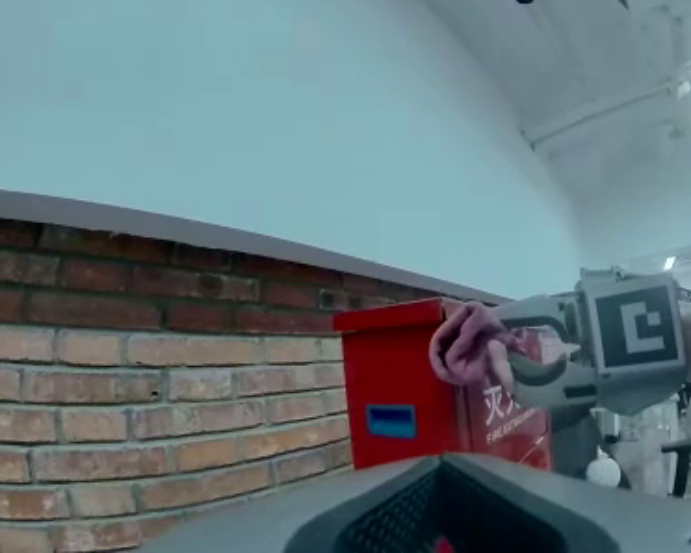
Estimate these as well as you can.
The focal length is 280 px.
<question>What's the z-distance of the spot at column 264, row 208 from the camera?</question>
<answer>approx. 471 millimetres</answer>
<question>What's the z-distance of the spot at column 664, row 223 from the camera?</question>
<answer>approx. 1599 millimetres</answer>
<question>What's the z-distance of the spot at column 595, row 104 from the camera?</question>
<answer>approx. 1255 millimetres</answer>
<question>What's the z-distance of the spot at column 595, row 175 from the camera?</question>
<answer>approx. 2058 millimetres</answer>
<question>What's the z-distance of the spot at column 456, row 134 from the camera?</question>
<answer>approx. 951 millimetres</answer>
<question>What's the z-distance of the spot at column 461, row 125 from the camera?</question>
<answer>approx. 1002 millimetres</answer>
